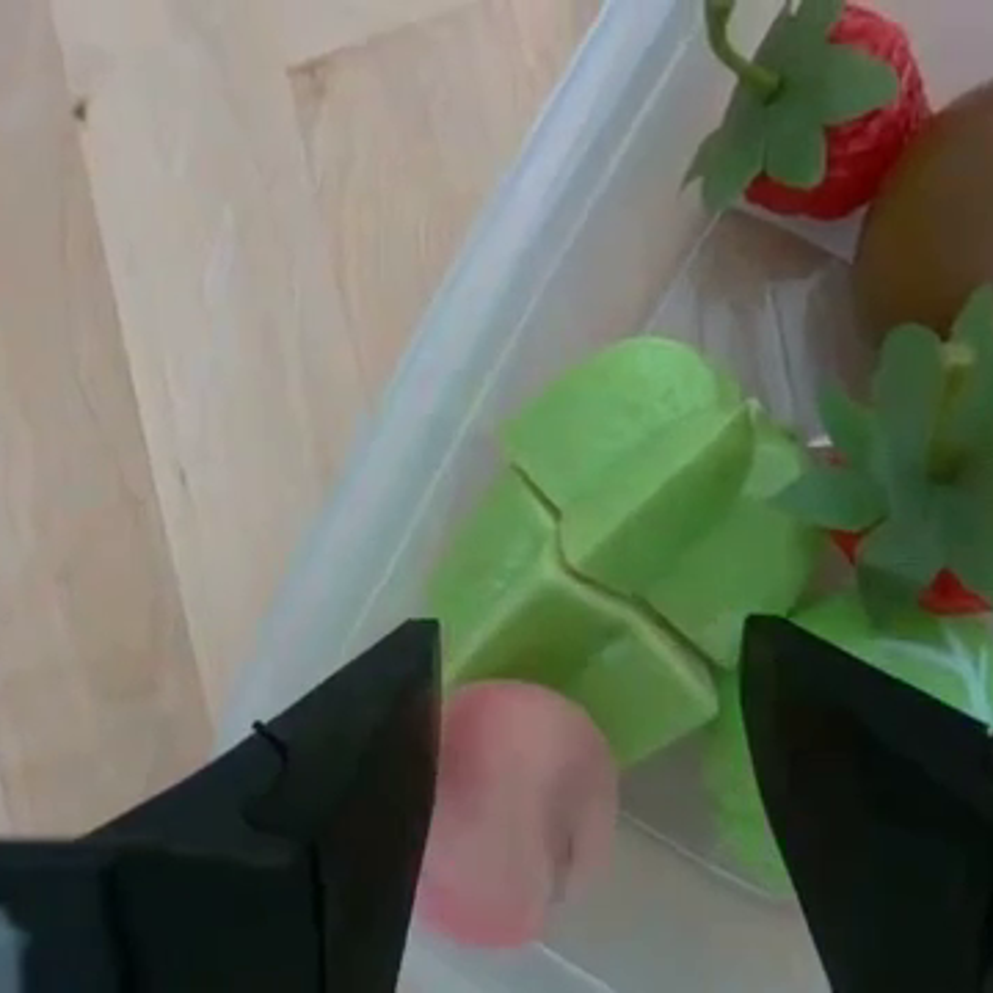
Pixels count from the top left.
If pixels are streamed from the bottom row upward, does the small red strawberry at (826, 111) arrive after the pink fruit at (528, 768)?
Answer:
Yes
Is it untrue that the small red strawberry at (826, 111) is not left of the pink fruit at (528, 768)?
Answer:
No
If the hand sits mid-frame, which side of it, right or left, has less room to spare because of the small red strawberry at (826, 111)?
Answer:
Right
